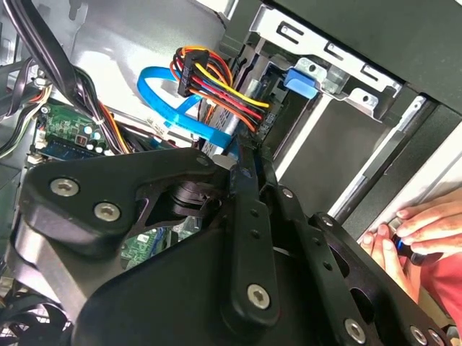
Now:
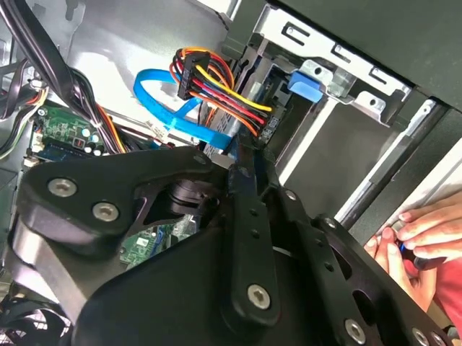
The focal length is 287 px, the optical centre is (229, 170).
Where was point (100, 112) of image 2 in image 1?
[102, 110]
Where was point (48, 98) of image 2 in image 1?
[50, 96]
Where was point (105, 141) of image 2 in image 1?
[106, 138]
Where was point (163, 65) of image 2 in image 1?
[164, 63]
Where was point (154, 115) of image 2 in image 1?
[156, 111]
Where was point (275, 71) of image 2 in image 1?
[272, 69]
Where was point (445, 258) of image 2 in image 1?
[442, 253]
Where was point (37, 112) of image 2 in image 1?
[40, 110]
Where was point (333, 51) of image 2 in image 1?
[326, 49]
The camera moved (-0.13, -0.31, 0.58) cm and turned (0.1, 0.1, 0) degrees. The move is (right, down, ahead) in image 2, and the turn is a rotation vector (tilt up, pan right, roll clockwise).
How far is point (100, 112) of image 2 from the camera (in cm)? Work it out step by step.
Match in image 1: (102, 110)
Lens distortion: small
With the camera's turn undone = (102, 110) rotated by (-0.1, -0.1, 0) degrees = (101, 110)
Shift in y = 110 − 112 = -2 px, too small to triangulate
Estimated depth ≈ 22.6 cm
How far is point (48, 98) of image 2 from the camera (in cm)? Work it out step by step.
Match in image 1: (50, 96)
Lens distortion: small
With the camera's turn undone = (50, 96) rotated by (-0.1, -0.1, 0) degrees = (49, 96)
Shift in y = 96 − 98 = -2 px, too small to triangulate
Estimated depth ≈ 27.6 cm
